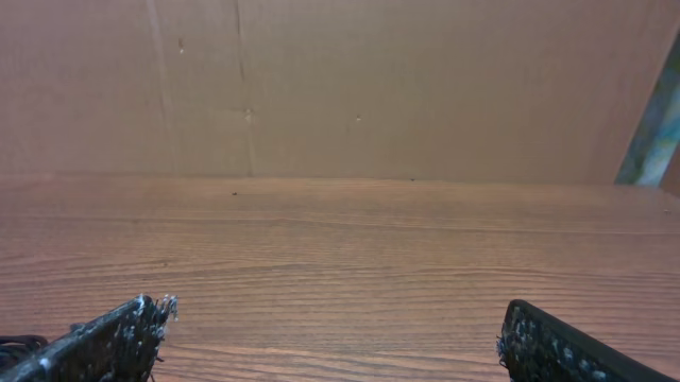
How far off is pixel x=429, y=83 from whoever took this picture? 0.565 m or so.
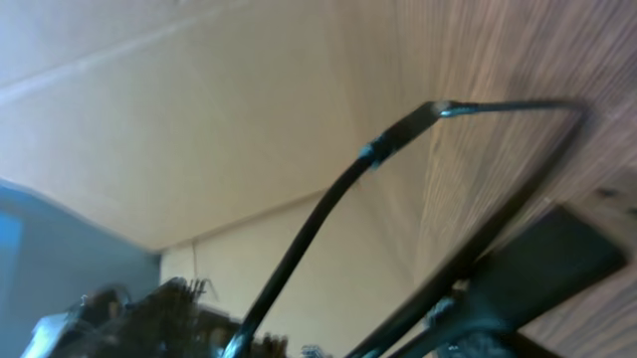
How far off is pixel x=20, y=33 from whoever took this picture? 0.486 m or so.
